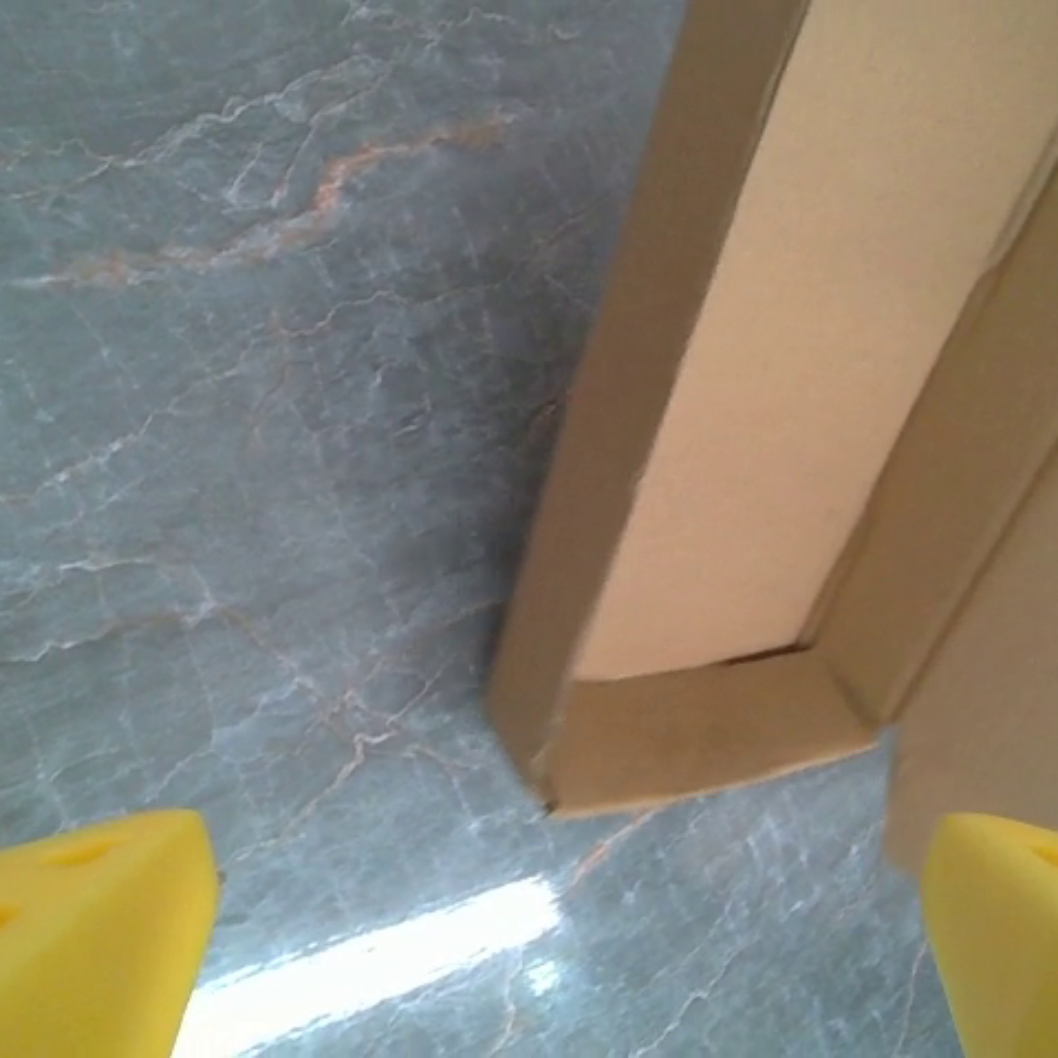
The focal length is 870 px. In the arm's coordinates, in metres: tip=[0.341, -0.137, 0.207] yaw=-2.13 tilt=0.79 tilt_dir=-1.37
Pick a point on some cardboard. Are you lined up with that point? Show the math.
Cardboard: pixel (838, 181)
Going straight down, the gripper lands at: (180, 687)
Offset right in the picture ≈ 0.148 m
Offset up in the picture ≈ 0.142 m
Picture right, in the arm's axes = (cos(yaw), sin(yaw)) = (cos(-2.13), sin(-2.13)) = (-0.531, -0.848)
Picture up, in the arm's axes = (-sin(yaw), cos(yaw)) = (0.848, -0.531)
Move = offset right × picture right + offset up × picture up = 0.148 × (-0.531, -0.848) + 0.142 × (0.848, -0.531) = (0.042, -0.201) m
Target = tip + move = (0.341, -0.137) + (0.042, -0.201) = (0.383, -0.338) m
Distance to move = √(0.042² + (-0.201)²) = 0.205 m
Lined up (within 0.02 m)? 0.205 ≥ 0.02, so no
